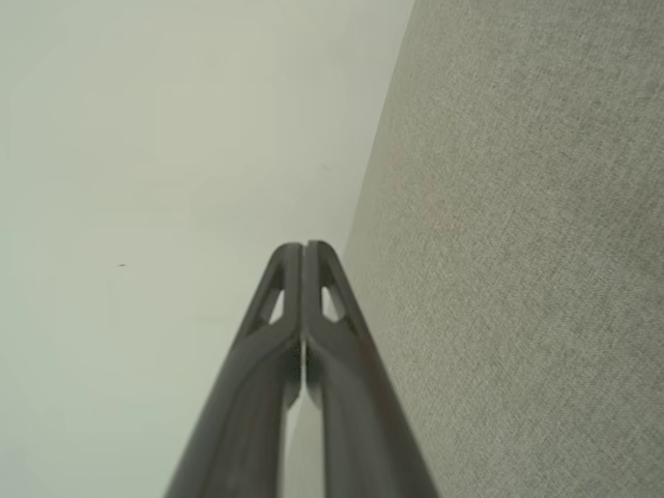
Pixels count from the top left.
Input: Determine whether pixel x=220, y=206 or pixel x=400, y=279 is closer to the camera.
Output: pixel x=400, y=279
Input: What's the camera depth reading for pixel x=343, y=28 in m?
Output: 0.581
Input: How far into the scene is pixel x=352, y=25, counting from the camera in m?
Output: 0.581
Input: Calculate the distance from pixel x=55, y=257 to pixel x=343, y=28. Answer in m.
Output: 0.471
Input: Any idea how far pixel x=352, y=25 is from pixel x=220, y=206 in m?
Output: 0.275
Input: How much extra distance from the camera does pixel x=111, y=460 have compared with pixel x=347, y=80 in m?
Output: 0.214
